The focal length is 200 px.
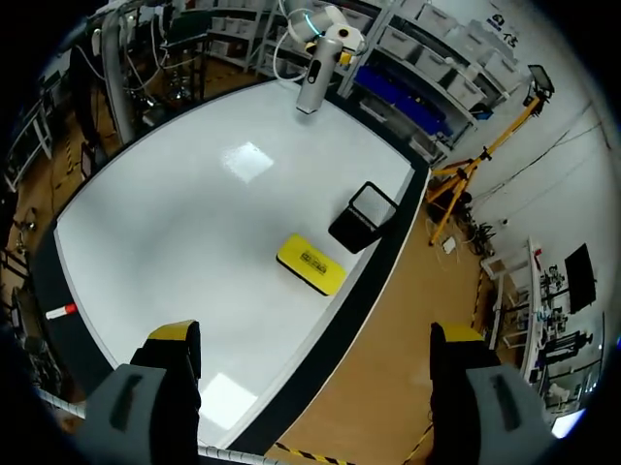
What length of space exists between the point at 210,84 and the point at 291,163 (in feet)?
7.51

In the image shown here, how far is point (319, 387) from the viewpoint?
26.4 centimetres

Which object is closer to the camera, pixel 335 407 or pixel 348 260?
pixel 348 260

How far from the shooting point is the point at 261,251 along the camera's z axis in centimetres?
32.4

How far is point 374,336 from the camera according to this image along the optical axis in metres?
1.13

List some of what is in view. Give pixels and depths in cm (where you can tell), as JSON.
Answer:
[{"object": "holder", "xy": [364, 218]}, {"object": "probe", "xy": [312, 92], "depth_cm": 35.3}, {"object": "eraser", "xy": [310, 264], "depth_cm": 31.7}]

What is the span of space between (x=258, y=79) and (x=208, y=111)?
2202 millimetres

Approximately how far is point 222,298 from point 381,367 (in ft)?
3.97

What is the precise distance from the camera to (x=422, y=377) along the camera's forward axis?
108.9cm

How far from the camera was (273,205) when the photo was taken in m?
0.36

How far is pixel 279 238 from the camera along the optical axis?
1.124 feet

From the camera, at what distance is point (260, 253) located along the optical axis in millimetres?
322

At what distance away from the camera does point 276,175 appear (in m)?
0.40

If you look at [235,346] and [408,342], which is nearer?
[235,346]

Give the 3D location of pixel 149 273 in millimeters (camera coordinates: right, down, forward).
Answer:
(-263, 58, 243)

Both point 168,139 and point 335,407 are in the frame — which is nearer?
point 168,139

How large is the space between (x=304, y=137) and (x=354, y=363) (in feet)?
3.84

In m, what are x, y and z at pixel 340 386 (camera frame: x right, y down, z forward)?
(0.142, 0.857, 0.943)
